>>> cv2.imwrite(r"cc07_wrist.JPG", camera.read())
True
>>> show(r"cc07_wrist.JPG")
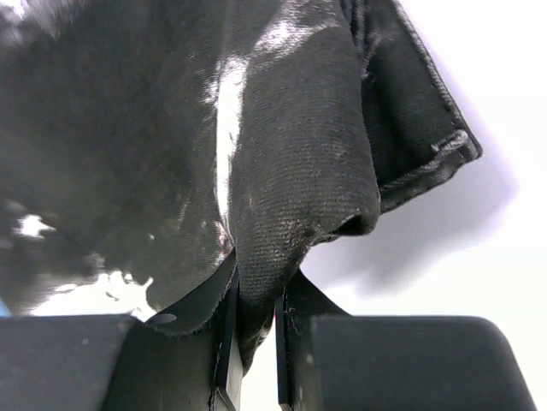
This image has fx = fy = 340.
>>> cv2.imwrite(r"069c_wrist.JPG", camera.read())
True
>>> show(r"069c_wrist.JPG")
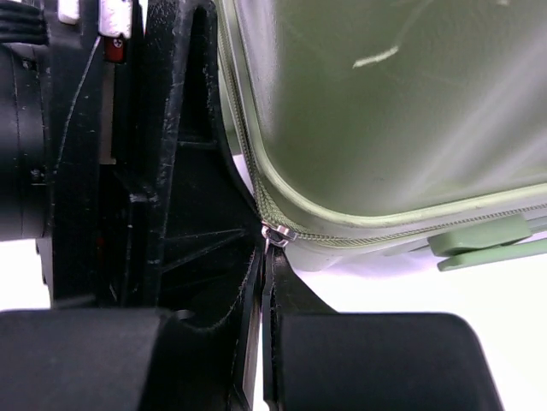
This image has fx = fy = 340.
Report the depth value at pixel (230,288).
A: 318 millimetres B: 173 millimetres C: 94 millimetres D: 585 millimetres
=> C
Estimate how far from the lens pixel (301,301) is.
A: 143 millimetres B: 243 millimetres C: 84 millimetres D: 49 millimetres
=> C
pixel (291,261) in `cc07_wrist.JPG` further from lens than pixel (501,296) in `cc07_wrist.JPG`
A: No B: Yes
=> A
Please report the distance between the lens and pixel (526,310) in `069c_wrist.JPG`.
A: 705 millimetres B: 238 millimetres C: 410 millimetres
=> B
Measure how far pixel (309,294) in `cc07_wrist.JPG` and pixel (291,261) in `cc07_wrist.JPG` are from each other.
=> 10 millimetres
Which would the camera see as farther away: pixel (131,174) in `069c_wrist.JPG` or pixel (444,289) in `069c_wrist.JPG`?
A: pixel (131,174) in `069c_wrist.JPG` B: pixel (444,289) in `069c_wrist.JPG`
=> B
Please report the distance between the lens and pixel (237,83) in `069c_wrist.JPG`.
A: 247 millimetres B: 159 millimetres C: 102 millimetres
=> C
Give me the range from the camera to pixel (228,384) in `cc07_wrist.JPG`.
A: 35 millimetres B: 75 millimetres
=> B
